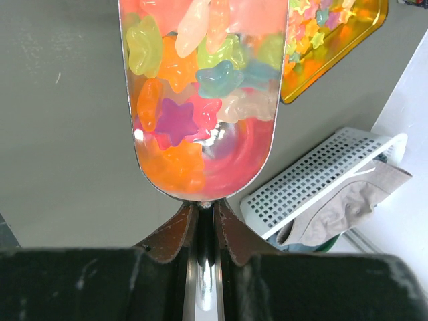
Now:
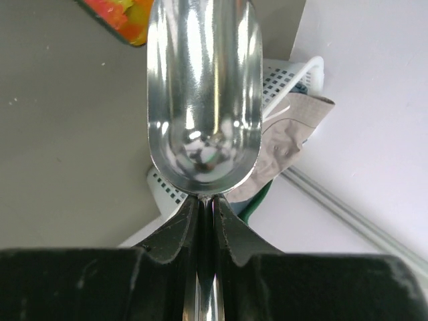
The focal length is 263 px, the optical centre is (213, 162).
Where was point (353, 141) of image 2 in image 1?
[425, 215]
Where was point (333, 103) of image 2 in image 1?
[410, 175]
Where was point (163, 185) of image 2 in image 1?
[256, 211]
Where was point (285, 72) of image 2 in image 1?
[372, 141]
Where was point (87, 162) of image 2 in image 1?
hidden
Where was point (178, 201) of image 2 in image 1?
[269, 225]
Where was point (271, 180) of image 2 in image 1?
[338, 234]
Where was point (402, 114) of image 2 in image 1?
out of view
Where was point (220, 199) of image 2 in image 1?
on the gripper
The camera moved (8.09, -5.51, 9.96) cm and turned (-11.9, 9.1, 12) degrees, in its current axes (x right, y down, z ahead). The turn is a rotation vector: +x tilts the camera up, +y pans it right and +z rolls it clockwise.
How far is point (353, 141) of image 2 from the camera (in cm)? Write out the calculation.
Match in image 1: (425, 215)
Lens distortion: small
Without the rotation = (425, 215) rotated by (11.9, -9.1, -12) degrees = (363, 121)
Shift in y = 121 - 141 = -20 px
Pixels from centre = 121 - 162 = -41 px
Depth = (focal length × move down - pixels from centre × move ahead) / shift = (263 × (-5.51) - (-41) × 9.96) / (-20) = (-1449.13 - (-408.36)) / (-20) = -1040.77 / (-20) = 52.0 cm
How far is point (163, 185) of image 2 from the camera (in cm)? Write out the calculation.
Match in image 1: (256, 211)
Lens distortion: small
Without the rotation = (256, 211) rotated by (11.9, -9.1, -12) degrees = (217, 150)
Shift in x = 217 - 163 = 54 px
Pixels from centre = 217 - 213 = 4 px
Depth = (focal length × move right - pixels from centre × move ahead) / shift = (263 × 8.09 - 4 × 9.96) / 54 = (2127.67 - 39.84) / 54 = 2087.83 / 54 = 38.7 cm
